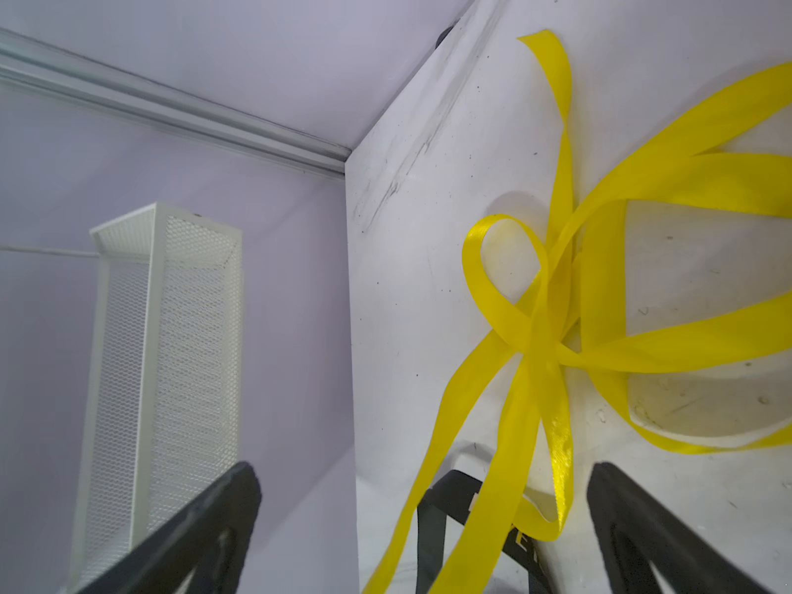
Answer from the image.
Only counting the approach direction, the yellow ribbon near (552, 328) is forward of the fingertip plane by 0.089 m.
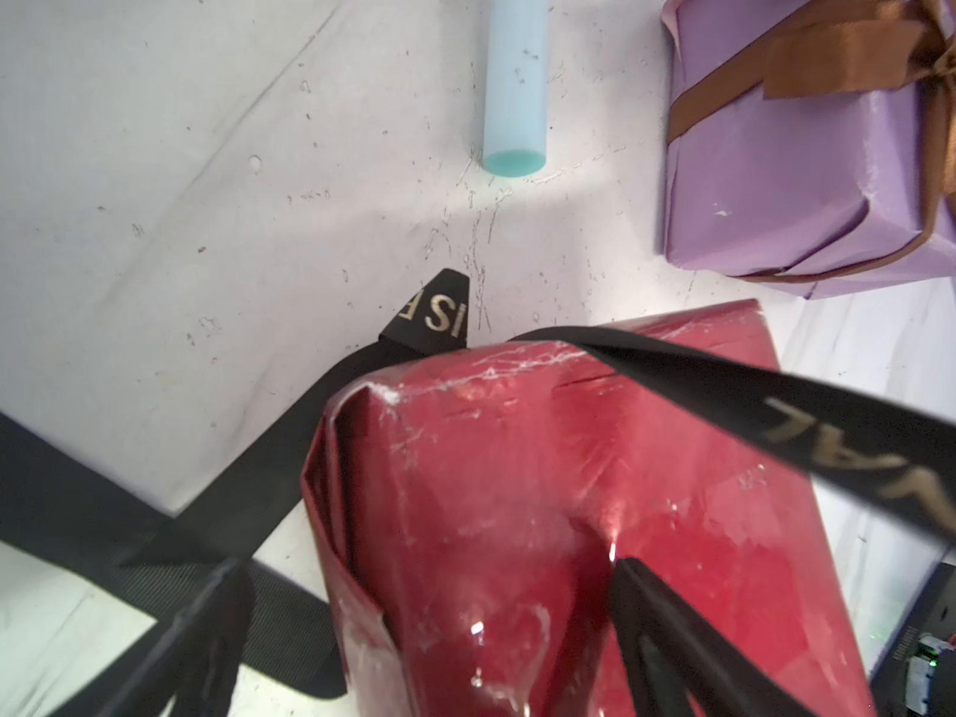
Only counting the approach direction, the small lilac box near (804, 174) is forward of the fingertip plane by 0.111 m.
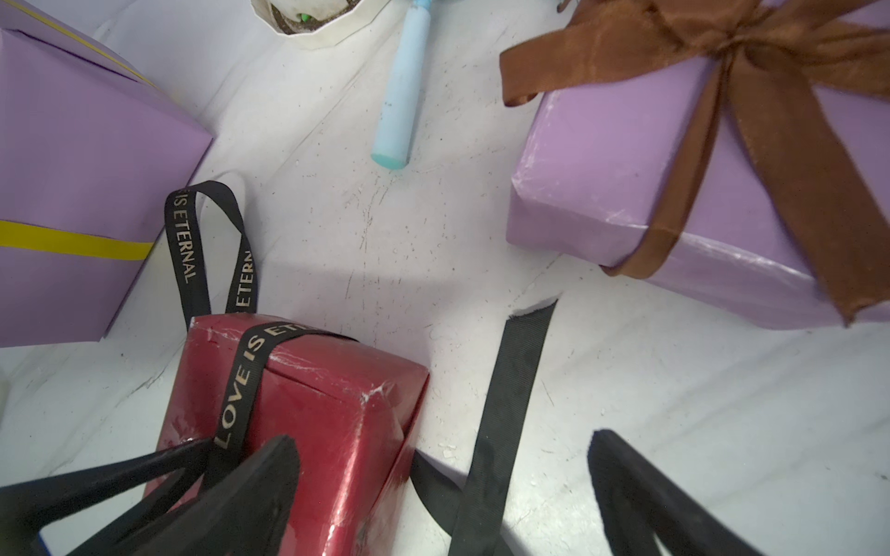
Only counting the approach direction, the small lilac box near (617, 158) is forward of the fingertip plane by 0.061 m.
